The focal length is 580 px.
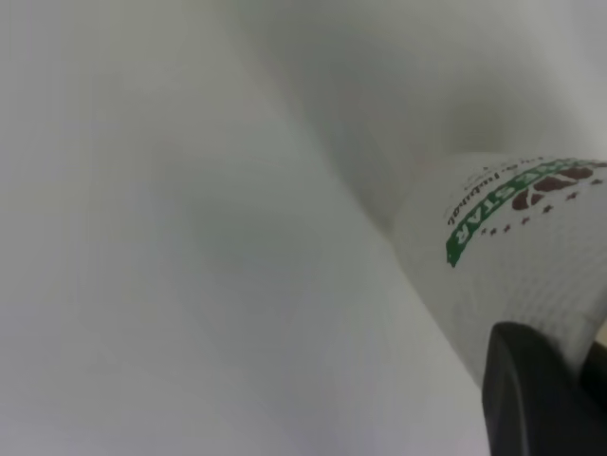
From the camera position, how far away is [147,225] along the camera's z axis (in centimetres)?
28.3

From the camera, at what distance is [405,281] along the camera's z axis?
28.2 cm

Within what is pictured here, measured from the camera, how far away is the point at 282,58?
253 mm

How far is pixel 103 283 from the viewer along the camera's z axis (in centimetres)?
29.5

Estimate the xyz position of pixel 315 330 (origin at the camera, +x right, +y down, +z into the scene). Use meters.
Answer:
(0.003, 0.048, 0.294)

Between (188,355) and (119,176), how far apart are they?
98mm

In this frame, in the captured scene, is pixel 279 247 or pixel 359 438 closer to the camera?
pixel 279 247

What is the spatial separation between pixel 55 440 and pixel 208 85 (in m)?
0.215

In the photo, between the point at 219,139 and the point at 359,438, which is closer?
the point at 219,139

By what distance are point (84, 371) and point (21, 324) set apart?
0.041 m

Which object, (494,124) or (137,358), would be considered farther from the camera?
(137,358)

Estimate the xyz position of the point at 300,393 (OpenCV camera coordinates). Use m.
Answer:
(-0.005, 0.083, 0.305)

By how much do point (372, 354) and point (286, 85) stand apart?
13.9 centimetres

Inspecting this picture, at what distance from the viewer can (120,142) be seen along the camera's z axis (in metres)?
0.271

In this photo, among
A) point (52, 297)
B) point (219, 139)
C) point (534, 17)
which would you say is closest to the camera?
point (534, 17)

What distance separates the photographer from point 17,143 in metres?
0.274

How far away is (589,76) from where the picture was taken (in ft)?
0.810

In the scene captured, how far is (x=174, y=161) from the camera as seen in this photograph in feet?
0.891

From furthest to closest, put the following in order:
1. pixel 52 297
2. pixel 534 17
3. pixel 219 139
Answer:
pixel 52 297, pixel 219 139, pixel 534 17

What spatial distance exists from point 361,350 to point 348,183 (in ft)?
0.285

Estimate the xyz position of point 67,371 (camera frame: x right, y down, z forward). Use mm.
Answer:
(-129, 73, 312)

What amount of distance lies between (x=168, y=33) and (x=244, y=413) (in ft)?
0.634

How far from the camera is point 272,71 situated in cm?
25.5
